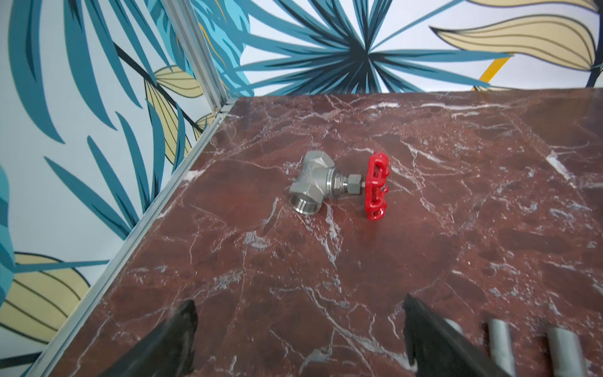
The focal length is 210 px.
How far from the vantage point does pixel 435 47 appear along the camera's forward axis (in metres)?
0.341

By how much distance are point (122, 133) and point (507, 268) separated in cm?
46.9

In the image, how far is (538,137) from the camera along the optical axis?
26.8 cm

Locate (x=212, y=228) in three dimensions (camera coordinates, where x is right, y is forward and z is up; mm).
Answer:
(-105, 250, -45)

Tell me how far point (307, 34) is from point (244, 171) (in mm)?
250

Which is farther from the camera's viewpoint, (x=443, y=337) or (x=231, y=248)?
(x=231, y=248)

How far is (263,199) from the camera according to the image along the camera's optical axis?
267 millimetres

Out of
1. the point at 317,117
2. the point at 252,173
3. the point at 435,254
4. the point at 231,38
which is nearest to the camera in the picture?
the point at 435,254

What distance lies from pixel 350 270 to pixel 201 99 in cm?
43.4

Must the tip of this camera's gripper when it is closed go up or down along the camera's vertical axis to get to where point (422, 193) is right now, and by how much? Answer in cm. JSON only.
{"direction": "up", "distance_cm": 4.4}

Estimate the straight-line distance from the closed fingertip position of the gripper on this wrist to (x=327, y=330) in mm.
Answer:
99

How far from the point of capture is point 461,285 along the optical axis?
17.9 cm

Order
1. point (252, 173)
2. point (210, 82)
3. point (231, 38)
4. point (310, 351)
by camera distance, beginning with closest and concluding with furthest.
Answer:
point (310, 351), point (252, 173), point (231, 38), point (210, 82)

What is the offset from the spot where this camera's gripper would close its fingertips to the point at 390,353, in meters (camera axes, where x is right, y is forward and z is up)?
(0.067, 0.063, -0.065)

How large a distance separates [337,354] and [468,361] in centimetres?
12.6

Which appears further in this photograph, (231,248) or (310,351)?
(231,248)

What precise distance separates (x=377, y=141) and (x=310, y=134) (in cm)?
10.0

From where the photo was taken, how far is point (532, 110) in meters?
0.301

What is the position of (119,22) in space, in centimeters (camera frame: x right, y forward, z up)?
(-25.2, 29.2, 21.5)

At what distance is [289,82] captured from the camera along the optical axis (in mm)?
424

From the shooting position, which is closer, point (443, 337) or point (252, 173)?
point (443, 337)

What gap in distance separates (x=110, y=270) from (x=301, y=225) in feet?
0.741

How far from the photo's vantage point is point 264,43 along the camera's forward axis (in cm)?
38.6

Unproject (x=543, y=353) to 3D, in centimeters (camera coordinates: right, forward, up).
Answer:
(16.9, 14.7, -10.8)

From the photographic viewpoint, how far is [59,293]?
23.5cm

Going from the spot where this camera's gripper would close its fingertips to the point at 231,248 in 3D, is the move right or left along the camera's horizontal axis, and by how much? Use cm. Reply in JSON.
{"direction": "left", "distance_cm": 7.5}

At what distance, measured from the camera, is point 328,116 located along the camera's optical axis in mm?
358
